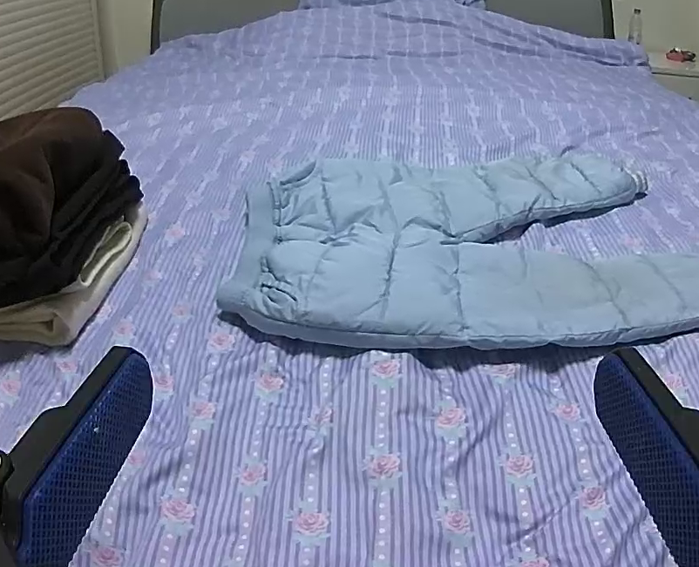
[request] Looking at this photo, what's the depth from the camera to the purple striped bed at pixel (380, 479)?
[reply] about 35.7cm
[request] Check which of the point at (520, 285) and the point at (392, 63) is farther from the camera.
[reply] the point at (392, 63)
